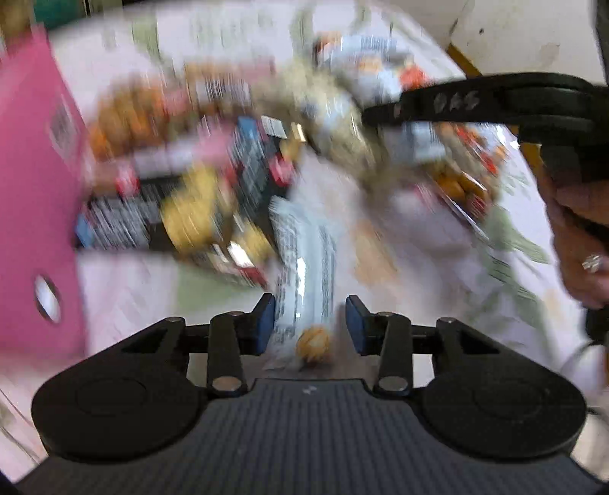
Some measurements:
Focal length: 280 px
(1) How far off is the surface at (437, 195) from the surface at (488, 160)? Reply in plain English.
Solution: Roughly 3.0 inches in a straight line.
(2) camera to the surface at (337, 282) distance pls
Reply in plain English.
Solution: Close to 7.0 inches.
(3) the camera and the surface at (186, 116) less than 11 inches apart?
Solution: yes
